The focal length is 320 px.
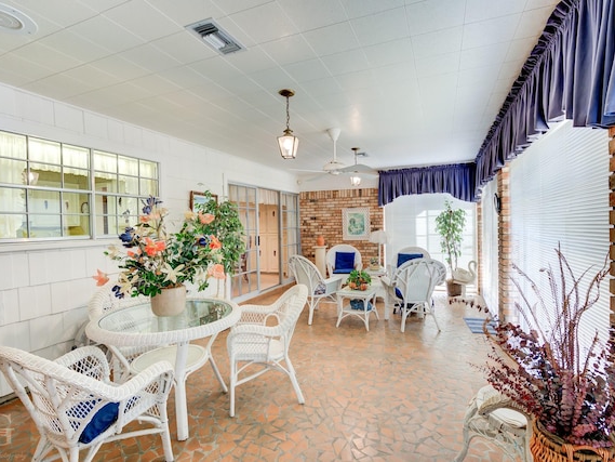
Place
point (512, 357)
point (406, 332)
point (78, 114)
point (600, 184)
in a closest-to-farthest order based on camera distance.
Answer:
point (512, 357) < point (600, 184) < point (78, 114) < point (406, 332)

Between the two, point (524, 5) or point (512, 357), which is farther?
point (524, 5)

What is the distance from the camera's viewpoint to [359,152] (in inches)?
199

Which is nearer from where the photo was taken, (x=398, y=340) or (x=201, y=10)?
(x=201, y=10)

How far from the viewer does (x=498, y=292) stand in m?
3.99

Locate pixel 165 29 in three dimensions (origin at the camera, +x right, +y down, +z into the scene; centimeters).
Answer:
(-82, -117, 190)

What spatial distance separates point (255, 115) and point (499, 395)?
307 centimetres

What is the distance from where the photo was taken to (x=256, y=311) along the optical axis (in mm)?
2794

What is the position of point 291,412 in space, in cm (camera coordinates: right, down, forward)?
(-11, 130, 232)

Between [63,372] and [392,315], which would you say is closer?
[63,372]

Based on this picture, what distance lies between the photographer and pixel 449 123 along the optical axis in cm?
371

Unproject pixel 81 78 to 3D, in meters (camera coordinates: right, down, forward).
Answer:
(-1.73, -1.17, 2.52)

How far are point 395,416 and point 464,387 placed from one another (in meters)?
0.75

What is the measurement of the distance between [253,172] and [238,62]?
145 inches

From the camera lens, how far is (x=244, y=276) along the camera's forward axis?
5.67 meters

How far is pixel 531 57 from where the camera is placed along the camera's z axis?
6.97ft

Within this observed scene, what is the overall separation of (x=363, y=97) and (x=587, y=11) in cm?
171

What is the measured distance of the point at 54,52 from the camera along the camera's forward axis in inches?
85.1

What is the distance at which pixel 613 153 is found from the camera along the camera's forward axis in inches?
51.3

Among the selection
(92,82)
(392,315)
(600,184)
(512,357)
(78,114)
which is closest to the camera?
(512,357)

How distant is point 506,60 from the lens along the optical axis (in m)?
2.26

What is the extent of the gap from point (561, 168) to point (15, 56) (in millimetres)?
3828

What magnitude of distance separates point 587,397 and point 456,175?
217 inches
